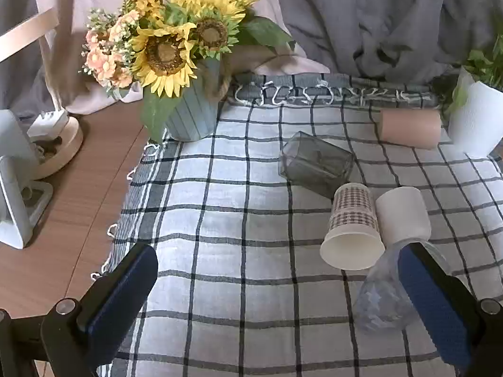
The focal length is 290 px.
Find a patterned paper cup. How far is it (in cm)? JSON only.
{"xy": [353, 246], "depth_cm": 30.1}
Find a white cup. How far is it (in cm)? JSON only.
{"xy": [403, 216], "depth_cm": 31.8}
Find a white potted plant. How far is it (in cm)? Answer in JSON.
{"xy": [493, 80], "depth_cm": 40.2}
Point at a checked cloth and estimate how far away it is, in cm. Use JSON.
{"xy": [245, 346], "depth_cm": 26.0}
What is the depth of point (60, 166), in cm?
44.7
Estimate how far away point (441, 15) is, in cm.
50.1
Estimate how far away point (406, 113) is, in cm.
46.6
